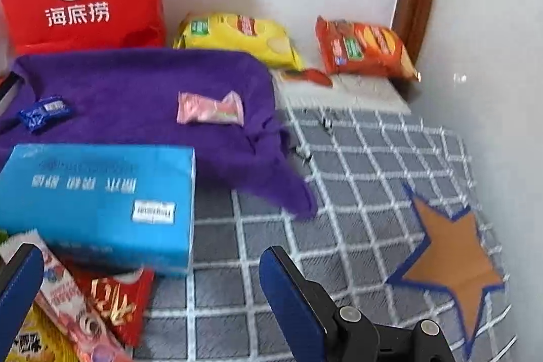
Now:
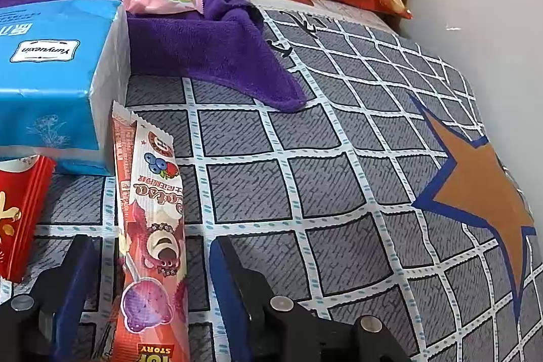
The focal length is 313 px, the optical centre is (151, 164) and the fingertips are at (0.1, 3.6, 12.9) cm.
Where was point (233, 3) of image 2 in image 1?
[268, 129]
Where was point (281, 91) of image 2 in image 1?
[300, 206]
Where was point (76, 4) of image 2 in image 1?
[162, 156]
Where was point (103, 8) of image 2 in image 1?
[182, 161]
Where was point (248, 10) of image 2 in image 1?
[280, 135]
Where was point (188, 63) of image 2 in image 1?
[235, 182]
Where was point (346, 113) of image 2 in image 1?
[346, 215]
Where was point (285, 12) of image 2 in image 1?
[308, 109]
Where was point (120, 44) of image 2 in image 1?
[194, 188]
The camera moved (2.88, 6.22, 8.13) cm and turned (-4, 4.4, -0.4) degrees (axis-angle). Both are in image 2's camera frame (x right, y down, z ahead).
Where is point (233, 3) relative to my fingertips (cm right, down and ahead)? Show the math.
In image 1: (268, 129)
Lens distortion: too large to triangulate
Depth by eye ≈ 19.3 cm
Right of the camera ≈ 5.7 cm
Down from the camera ≈ -11.3 cm
From the fingertips = (right, down, depth) - fingertips = (5.7, -11.3, 19.3) - (0.1, 3.6, 12.9) = (5.6, -14.9, 6.4) cm
Between the fingers? no
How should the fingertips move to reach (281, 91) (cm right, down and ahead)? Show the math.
In image 1: (300, 206)
Lens distortion: too large to triangulate
Depth by eye ≈ 17.6 cm
Right of the camera ≈ 7.9 cm
Down from the camera ≈ -4.4 cm
From the fingertips = (right, down, depth) - fingertips = (7.9, -4.4, 17.6) - (0.1, 3.6, 12.9) = (7.8, -8.0, 4.7) cm
Between the fingers? no
